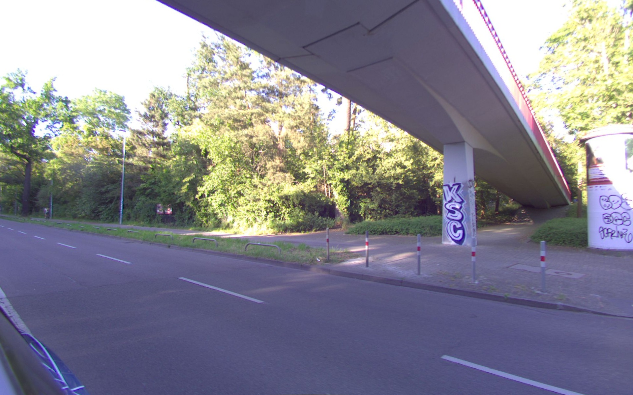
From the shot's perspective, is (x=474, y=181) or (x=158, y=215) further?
(x=158, y=215)

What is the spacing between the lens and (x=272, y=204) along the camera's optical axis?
19044 mm

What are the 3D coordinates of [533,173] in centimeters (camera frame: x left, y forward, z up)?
(-1320, 1957, 134)

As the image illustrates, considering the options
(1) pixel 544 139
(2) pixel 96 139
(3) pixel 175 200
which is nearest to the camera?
(1) pixel 544 139

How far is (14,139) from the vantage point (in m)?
44.7

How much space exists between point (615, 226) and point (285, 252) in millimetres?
10585

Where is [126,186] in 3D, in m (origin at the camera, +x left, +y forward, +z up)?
(18.03, 31.97, 0.92)

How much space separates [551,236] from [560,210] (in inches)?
896

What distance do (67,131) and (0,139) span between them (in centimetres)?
1047

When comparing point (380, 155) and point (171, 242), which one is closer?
point (171, 242)

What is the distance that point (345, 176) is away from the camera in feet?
69.6

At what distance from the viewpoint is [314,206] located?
68.4 ft

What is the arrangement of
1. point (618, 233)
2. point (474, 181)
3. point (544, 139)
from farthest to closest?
point (544, 139) > point (474, 181) > point (618, 233)

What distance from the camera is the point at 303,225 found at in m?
19.4

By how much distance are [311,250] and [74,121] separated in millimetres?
58436

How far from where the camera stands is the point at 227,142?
19670 mm

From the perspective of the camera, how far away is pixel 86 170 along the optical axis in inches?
1371

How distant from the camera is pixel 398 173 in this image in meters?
20.8

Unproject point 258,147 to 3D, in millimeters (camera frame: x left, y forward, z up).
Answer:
(3186, 19672, 2866)

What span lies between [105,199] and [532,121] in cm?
3539

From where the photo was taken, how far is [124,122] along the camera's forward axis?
58920 mm

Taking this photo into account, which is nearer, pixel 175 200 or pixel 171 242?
pixel 171 242

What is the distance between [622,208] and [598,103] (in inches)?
243
